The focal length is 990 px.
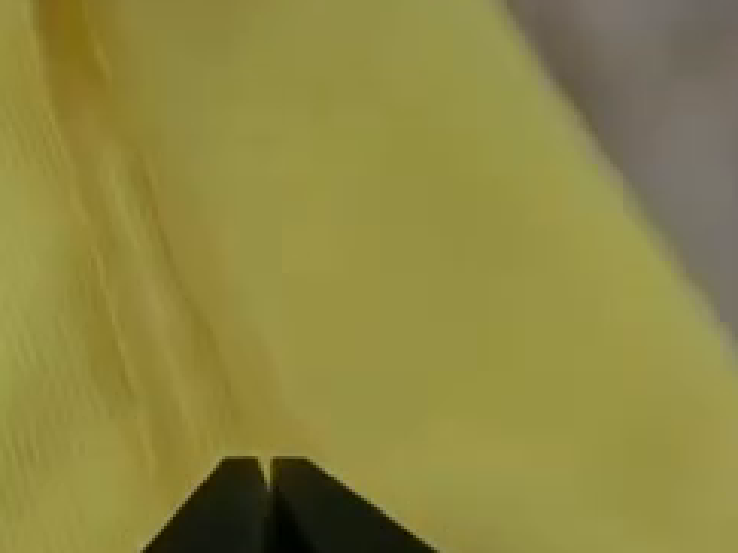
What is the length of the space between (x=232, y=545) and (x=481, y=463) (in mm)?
79

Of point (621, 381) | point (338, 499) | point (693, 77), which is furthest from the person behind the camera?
point (693, 77)

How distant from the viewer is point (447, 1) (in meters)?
0.199

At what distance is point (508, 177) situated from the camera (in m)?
0.180

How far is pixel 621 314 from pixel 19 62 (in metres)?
0.116

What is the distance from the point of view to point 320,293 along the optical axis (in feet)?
0.535

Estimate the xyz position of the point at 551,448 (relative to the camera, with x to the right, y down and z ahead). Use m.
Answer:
(0.027, 0.026, 0.155)

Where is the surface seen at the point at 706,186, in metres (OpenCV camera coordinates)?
(0.058, -0.015, 0.189)

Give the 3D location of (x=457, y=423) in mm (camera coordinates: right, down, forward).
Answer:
(13, 23, 155)

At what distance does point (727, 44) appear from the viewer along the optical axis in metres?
0.208

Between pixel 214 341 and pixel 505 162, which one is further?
pixel 505 162

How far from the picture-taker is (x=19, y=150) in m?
0.169

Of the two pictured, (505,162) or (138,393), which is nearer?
(138,393)

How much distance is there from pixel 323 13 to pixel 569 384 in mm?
85

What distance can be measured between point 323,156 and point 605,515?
7.5cm

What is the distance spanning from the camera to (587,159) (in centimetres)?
18.4

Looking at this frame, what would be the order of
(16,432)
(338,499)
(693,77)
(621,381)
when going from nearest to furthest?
1. (338,499)
2. (16,432)
3. (621,381)
4. (693,77)

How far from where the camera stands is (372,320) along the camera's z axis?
0.162 metres

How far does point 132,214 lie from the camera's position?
0.165 m

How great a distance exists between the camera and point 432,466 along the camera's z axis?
0.151 metres

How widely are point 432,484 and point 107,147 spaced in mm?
81

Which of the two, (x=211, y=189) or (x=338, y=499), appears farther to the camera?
(x=211, y=189)
